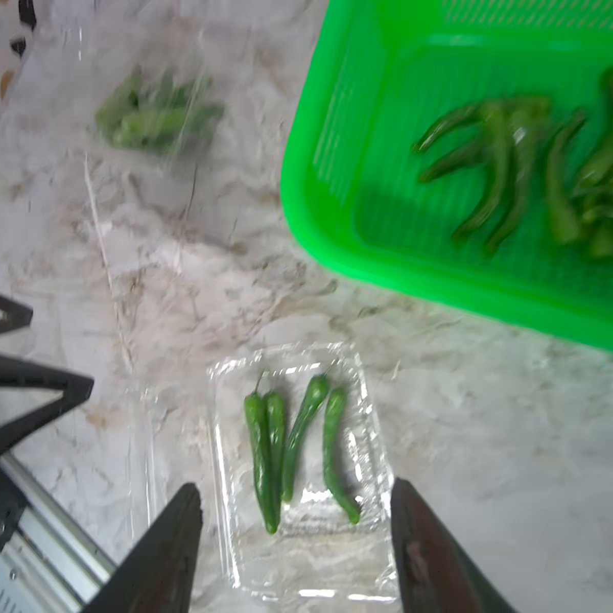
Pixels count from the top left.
**The green basket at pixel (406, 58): offset from the fingertips, in the hand frame? Measure in centimetres. Answer in a sentence.**
The move is 9.9 centimeters to the right, 13.6 centimeters up and 31.5 centimeters forward.

